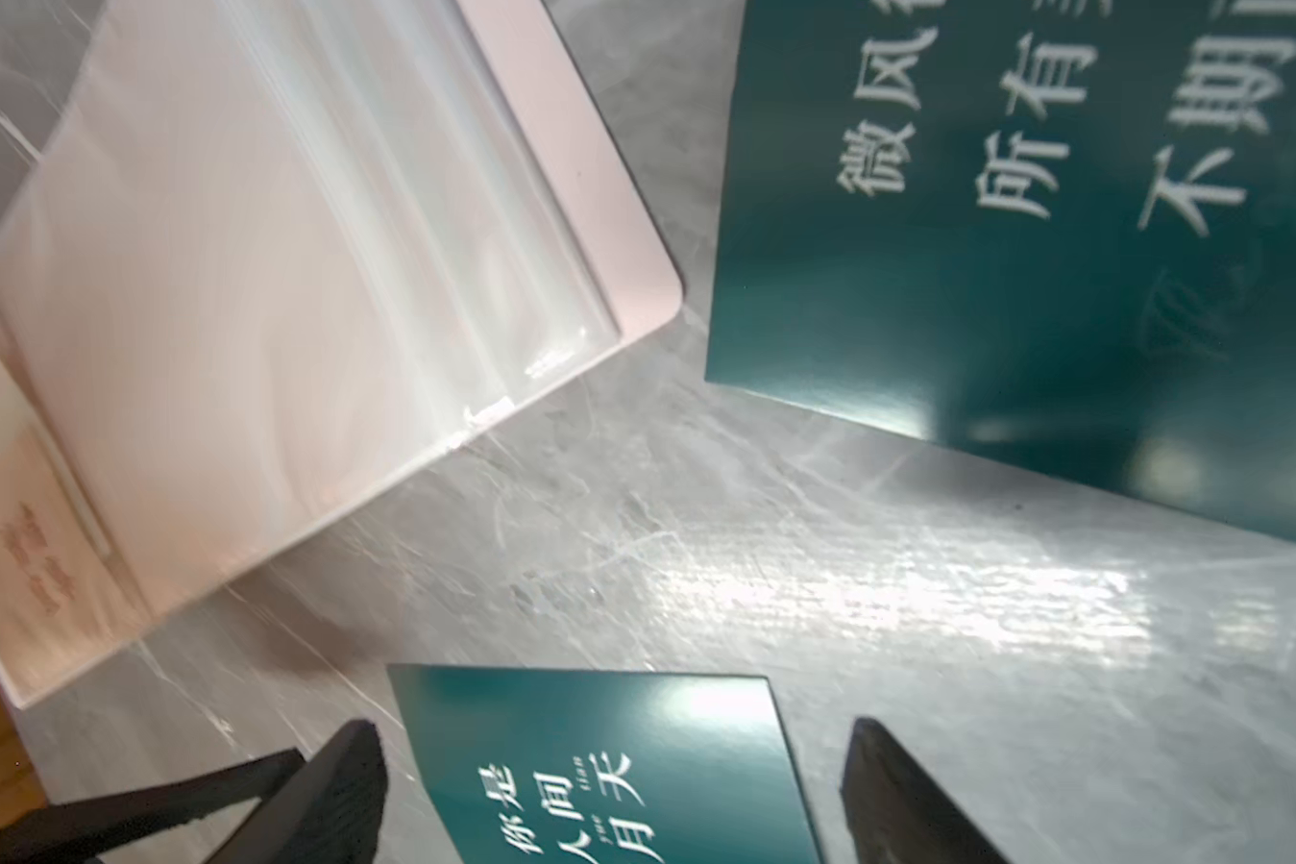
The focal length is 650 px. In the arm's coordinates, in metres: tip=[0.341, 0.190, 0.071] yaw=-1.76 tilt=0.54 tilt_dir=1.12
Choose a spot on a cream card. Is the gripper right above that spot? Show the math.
Cream card: pixel (7, 504)
Where the gripper would land: (749, 549)
Gap right in the picture ≈ -0.347 m
Gap up in the picture ≈ -0.071 m (as if seen from straight overhead; perspective puts the point's pixel above the landing spot)
Picture right, in the arm's axes = (cos(yaw), sin(yaw)) = (cos(-1.76), sin(-1.76)) = (-0.188, -0.982)
Picture up, in the arm's axes = (-sin(yaw), cos(yaw)) = (0.982, -0.188)
Move = gap right * picture right + gap up * picture up = -0.347 * (-0.188, -0.982) + (-0.071) * (0.982, -0.188) = (-0.004, 0.354) m
Target = tip + move = (0.341, 0.190) + (-0.004, 0.354) = (0.337, 0.544) m
Distance to move = sqrt((-0.004)^2 + 0.354^2) = 0.354 m
Lined up (within 0.02 m)? 0.354 >= 0.02, so no
